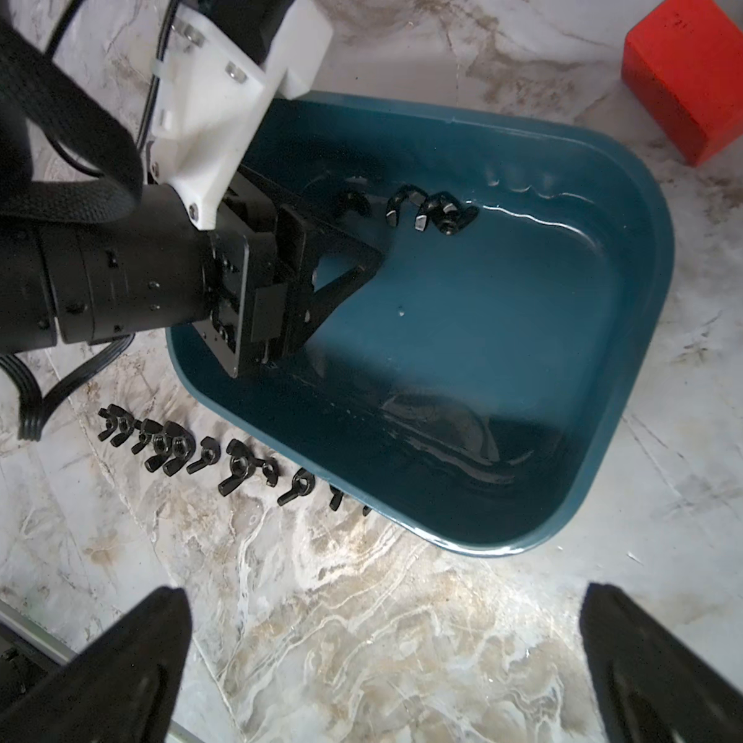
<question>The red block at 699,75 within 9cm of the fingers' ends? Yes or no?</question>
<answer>No</answer>
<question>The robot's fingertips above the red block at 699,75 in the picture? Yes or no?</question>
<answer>No</answer>
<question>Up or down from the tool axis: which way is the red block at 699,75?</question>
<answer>Up</answer>
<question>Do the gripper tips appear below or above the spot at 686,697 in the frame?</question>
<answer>Above</answer>
